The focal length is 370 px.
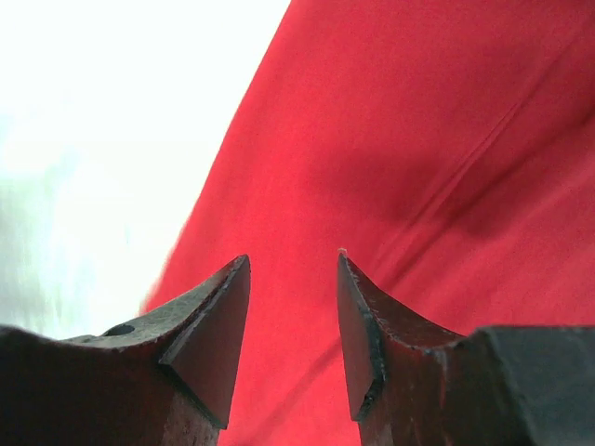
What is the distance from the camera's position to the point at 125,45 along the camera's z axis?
0.19 meters

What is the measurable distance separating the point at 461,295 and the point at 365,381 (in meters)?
0.16

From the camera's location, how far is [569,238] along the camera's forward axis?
193mm

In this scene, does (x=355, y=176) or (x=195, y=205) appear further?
(x=195, y=205)

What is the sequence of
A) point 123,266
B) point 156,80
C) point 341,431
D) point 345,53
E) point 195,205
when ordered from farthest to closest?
1. point 341,431
2. point 123,266
3. point 195,205
4. point 156,80
5. point 345,53

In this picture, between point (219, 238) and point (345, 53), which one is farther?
point (219, 238)

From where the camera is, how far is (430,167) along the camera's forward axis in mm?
188

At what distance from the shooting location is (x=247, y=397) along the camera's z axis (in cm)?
27.3

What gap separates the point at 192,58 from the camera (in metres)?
0.18

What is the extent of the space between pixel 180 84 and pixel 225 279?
0.12m

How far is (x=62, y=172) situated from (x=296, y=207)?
5.71 inches

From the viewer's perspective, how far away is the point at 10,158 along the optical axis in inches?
8.69

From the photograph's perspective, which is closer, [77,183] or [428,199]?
[428,199]

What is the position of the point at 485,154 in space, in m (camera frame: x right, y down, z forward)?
(0.091, -0.033, 0.182)

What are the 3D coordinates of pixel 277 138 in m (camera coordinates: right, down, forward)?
(-0.014, -0.043, 0.192)

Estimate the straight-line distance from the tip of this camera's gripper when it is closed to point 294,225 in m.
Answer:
0.06

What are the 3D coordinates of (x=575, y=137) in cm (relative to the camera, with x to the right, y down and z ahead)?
(12.8, -3.9, 17.1)

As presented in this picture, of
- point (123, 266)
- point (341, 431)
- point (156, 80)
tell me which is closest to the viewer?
point (156, 80)

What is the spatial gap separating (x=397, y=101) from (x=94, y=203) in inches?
7.41

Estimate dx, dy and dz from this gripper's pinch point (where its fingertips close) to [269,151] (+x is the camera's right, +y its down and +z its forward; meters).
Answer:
(-0.014, -0.055, 0.046)

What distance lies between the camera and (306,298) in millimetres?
228

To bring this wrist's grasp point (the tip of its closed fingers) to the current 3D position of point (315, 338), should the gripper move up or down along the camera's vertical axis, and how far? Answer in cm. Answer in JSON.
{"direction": "down", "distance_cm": 5.9}

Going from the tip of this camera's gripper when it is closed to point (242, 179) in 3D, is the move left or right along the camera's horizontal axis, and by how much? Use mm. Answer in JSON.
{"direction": "left", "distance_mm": 29}

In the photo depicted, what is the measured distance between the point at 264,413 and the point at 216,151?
0.20 metres

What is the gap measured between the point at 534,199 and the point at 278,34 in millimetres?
153

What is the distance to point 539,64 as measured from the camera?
163 mm

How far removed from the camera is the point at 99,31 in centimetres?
18.5
